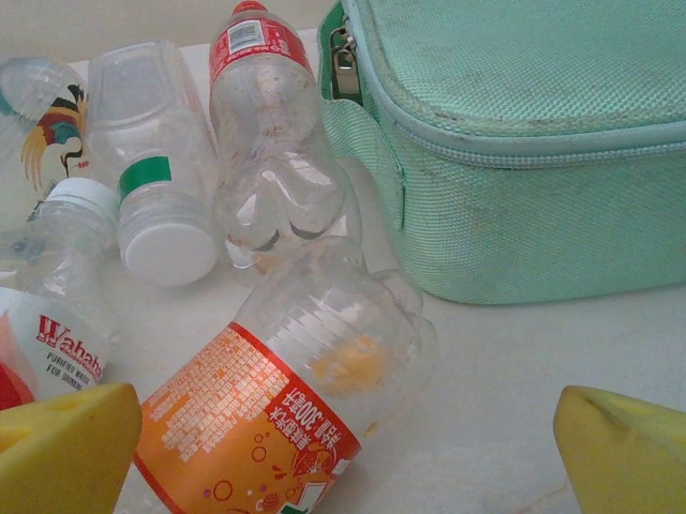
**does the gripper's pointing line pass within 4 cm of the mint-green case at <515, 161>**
no

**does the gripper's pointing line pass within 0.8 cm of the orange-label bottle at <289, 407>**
no

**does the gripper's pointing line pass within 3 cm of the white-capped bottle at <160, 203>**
no

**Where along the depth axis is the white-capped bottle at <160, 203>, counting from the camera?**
about 18.0 cm

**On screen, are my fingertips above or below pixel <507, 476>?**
above

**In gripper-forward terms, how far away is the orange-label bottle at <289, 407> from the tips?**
about 1.2 cm

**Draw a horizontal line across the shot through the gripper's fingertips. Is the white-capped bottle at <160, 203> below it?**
no

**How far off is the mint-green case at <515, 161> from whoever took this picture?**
about 12.1 cm

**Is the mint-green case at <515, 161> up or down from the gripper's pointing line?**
up

